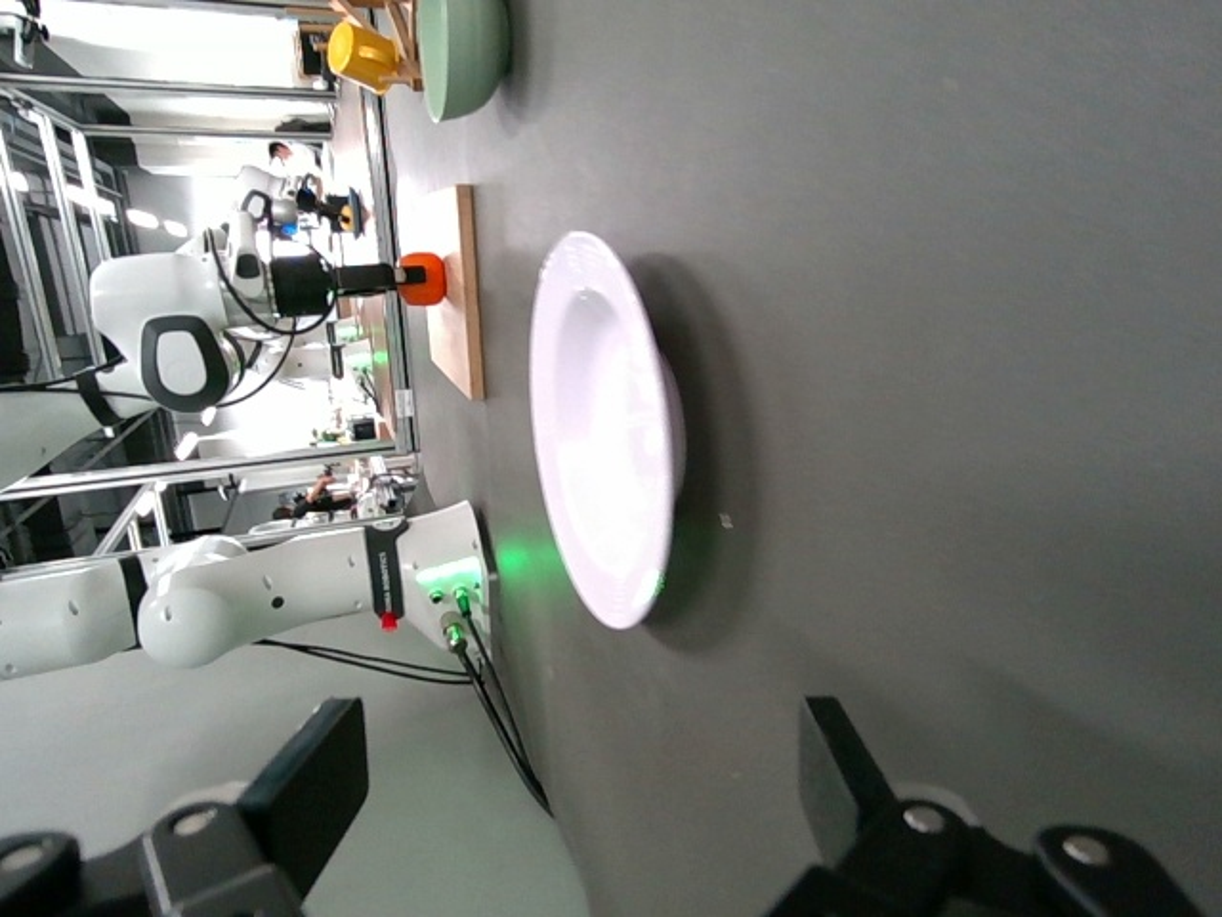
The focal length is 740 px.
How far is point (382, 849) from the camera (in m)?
0.76
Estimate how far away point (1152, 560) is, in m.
0.17
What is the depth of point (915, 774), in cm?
24.7
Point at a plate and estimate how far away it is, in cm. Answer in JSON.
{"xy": [604, 400], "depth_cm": 45.2}
